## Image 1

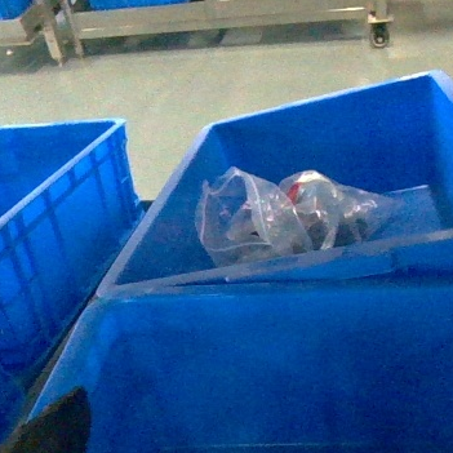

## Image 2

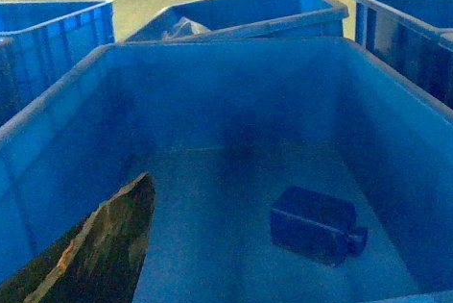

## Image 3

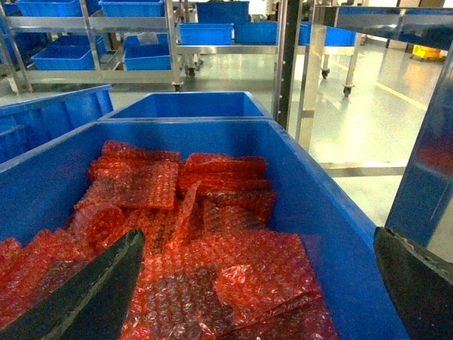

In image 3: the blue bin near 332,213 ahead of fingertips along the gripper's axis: 11.4 centimeters
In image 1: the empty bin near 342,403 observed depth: 41.1 centimeters
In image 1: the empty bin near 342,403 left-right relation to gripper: right
